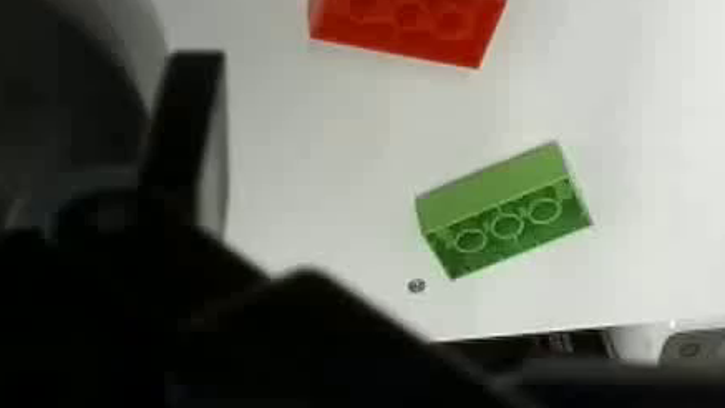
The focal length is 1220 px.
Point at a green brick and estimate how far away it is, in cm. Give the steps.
Position in the image: (501, 208)
Edges: (425, 242), (575, 182)
Apparent size = √((575 - 425)² + (242 - 182)²) = 162 px
Actual size ≈ 6.6 cm
Distance = focal length × actual size / apparent size = 1220 × 6.6 / 162 = 49.7 cm
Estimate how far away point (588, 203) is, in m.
0.517
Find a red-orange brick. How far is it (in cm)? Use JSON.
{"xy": [405, 0], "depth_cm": 42.8}
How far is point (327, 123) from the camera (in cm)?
48.4
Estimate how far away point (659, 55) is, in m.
0.475
